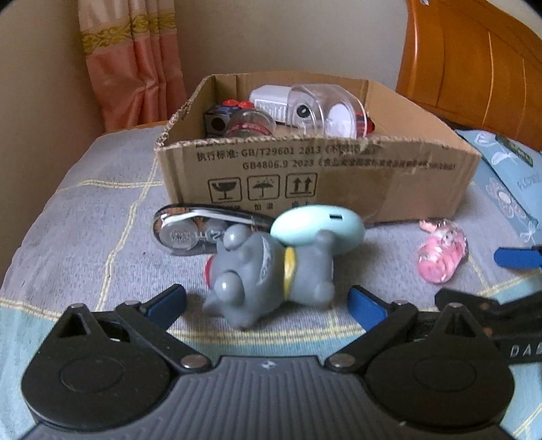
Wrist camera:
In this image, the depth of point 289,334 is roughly 13 cm.
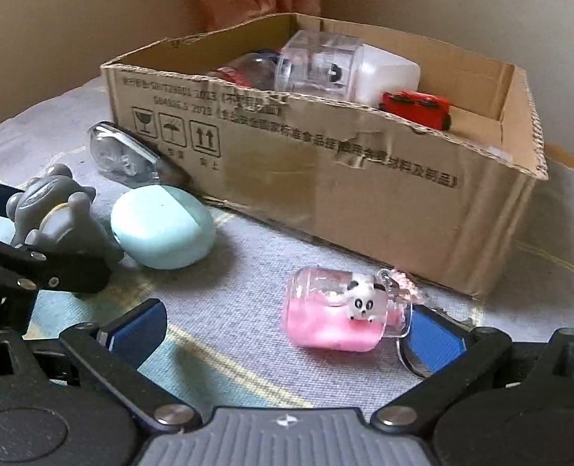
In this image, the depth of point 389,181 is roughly 15 cm.
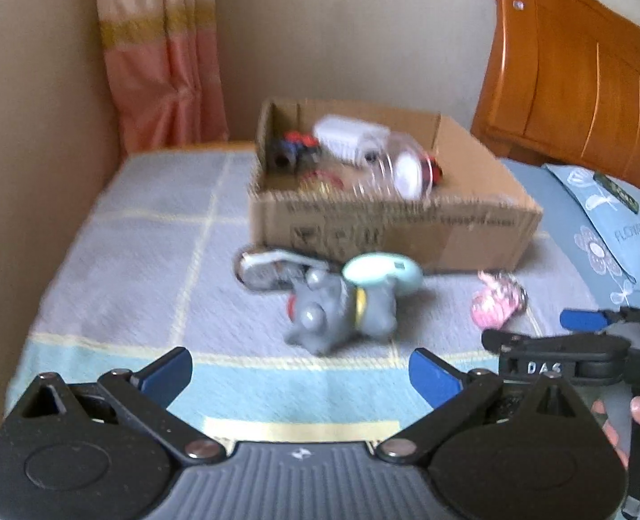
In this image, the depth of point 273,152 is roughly 34 cm.
